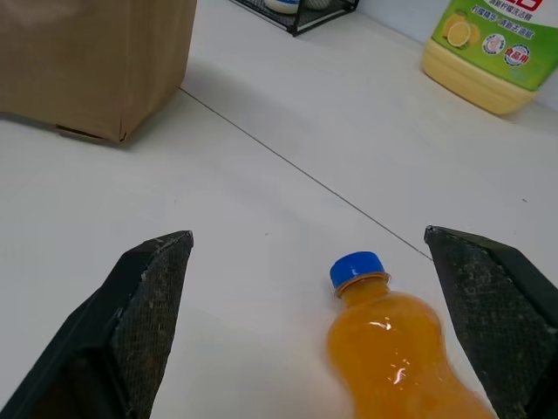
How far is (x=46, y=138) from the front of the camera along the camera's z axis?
23.2cm

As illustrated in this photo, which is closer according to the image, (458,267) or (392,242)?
(458,267)

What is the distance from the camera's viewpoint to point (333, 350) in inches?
6.71

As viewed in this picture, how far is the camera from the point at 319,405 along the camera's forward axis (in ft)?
0.519

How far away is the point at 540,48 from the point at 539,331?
43.2 centimetres

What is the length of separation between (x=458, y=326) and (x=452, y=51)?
0.441 m

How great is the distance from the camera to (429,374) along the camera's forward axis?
13.7 centimetres

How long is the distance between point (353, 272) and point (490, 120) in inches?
14.34

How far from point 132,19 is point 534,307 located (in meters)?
0.214

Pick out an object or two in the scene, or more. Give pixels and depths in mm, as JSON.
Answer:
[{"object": "freed orange soda bottle", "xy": [396, 348], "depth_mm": 145}]

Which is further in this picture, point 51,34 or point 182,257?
point 51,34

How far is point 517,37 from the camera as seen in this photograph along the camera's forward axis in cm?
37.0

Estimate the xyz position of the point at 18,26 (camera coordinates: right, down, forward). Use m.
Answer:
(-0.139, -0.099, 0.187)

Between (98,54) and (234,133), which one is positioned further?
(234,133)

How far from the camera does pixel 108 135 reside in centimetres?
23.2

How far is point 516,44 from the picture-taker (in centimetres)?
37.4

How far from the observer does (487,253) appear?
0.246 ft

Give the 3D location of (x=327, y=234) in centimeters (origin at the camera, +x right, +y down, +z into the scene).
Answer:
(3.6, 1.8, 23.4)
